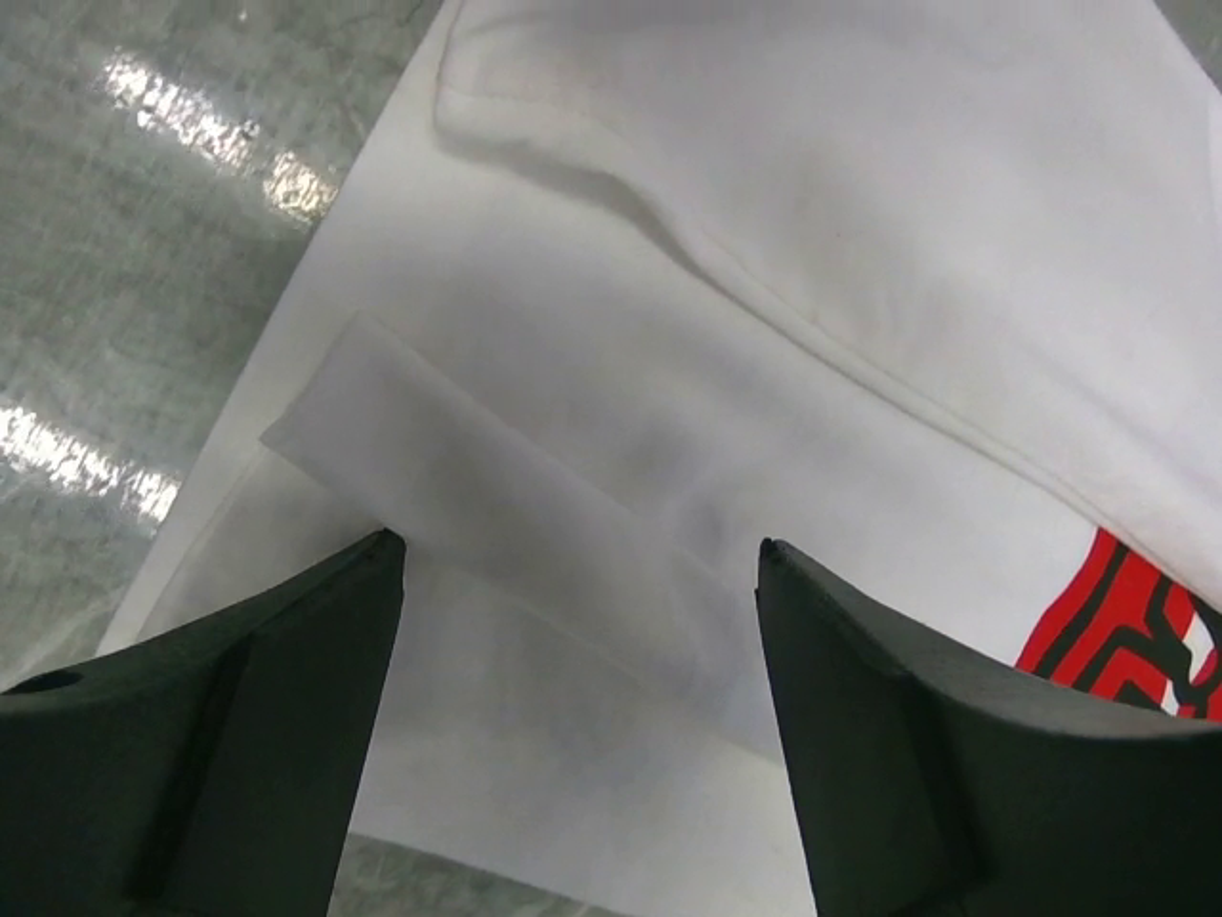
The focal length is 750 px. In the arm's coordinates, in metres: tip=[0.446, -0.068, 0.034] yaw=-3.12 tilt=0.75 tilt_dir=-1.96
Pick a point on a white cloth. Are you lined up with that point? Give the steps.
White cloth: pixel (558, 405)
Going straight down, the gripper lands at: (552, 525)
Gap right in the picture ≈ 0.002 m
Gap up in the picture ≈ 0.026 m
Picture right, in the arm's axes = (cos(yaw), sin(yaw)) = (cos(-3.12), sin(-3.12)) = (-1.000, -0.022)
Picture up, in the arm's axes = (-sin(yaw), cos(yaw)) = (0.022, -1.000)
Move = gap right × picture right + gap up × picture up = 0.002 × (-1.000, -0.022) + 0.026 × (0.022, -1.000) = (-0.001, -0.026) m
Target = tip + move = (0.446, -0.068) + (-0.001, -0.026) = (0.445, -0.094) m
Length of the move = √((-0.001)² + (-0.026)²) = 0.026 m
Lined up (within 0.02 m)? 0.026 ≥ 0.02, so no
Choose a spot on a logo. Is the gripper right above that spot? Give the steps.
Logo: pixel (1131, 639)
Going straight down, the gripper lands at: (552, 525)
Gap right in the picture ≈ 0.190 m
Gap up in the picture ≈ -0.053 m
Picture right, in the arm's axes = (cos(yaw), sin(yaw)) = (cos(-3.12), sin(-3.12)) = (-1.000, -0.022)
Picture up, in the arm's axes = (-sin(yaw), cos(yaw)) = (0.022, -1.000)
Move = gap right × picture right + gap up × picture up = 0.190 × (-1.000, -0.022) + (-0.053) × (0.022, -1.000) = (-0.191, 0.049) m
Target = tip + move = (0.446, -0.068) + (-0.191, 0.049) = (0.255, -0.019) m
Length of the move = √((-0.191)² + 0.049²) = 0.197 m
Lined up (within 0.02 m)? 0.197 ≥ 0.02, so no
